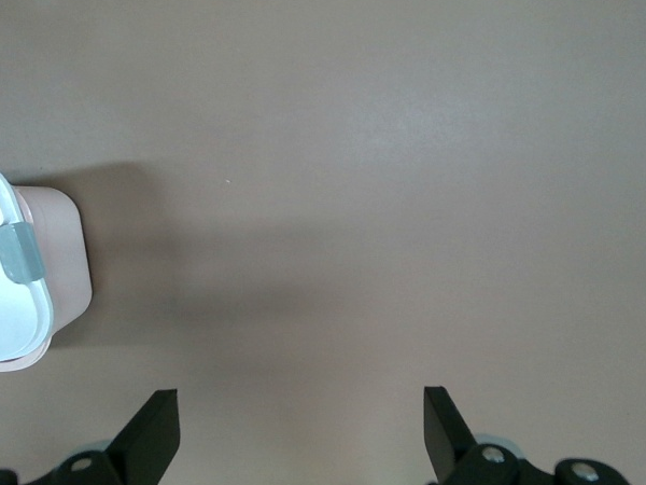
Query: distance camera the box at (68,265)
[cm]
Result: Depth: 54.4 cm.
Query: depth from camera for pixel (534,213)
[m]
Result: Roughly 0.571 m.
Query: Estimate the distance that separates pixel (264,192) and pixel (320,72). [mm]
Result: I get 177 mm.
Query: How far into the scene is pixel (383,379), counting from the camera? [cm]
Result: Depth: 62.5 cm.
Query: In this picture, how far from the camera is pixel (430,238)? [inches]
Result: 23.0 in, roughly.
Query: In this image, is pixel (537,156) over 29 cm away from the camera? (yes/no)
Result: yes
